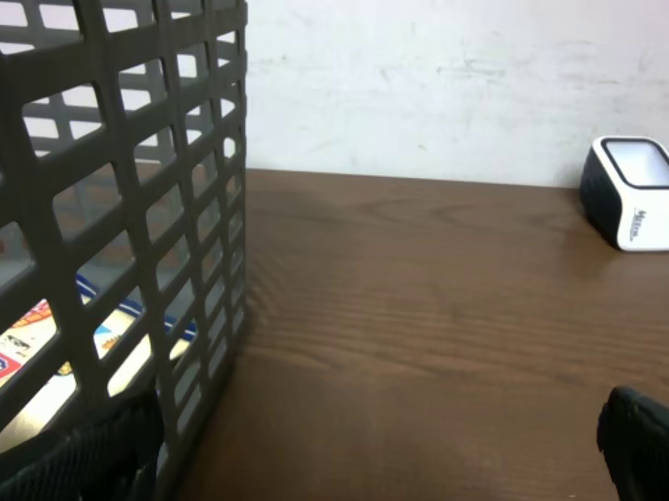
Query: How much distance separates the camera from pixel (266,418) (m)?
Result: 0.293 m
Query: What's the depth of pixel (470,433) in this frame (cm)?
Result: 27.7 cm
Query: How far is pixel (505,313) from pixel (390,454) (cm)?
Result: 16.5 cm
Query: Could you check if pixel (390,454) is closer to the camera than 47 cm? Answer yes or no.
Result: Yes
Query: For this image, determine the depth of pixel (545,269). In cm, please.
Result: 42.3 cm
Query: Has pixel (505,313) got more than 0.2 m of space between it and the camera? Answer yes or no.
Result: Yes
